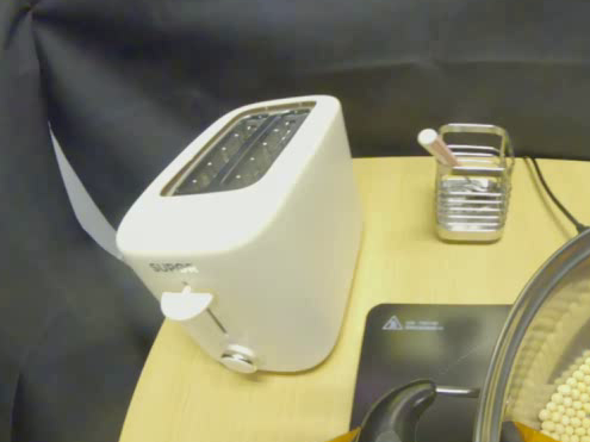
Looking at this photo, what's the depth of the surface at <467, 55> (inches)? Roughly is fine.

Close to 16 inches.

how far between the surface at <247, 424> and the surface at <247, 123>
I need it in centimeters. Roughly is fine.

30 centimeters or so.

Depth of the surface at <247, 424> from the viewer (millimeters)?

It's 269 millimeters away.

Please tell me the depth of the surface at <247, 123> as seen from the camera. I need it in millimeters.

Approximately 356 millimeters.

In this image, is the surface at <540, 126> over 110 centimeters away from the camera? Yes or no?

no

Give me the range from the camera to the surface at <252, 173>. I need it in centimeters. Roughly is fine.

26 centimeters from the camera.

